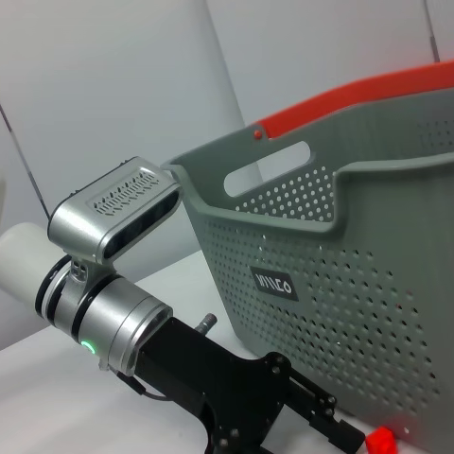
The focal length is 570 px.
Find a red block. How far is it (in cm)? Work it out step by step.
Position in the image: (380, 441)
Edge pixels: (365, 440), (395, 440)
Size in the image = 395 - 365 = 30 px
Actual size ≈ 1.9 cm
Distance = focal length · actual size / size in the image = 570 · 1.9 / 30 = 36.1 cm
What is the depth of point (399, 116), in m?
0.577
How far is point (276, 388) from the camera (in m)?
0.378
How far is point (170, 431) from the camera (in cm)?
47.9
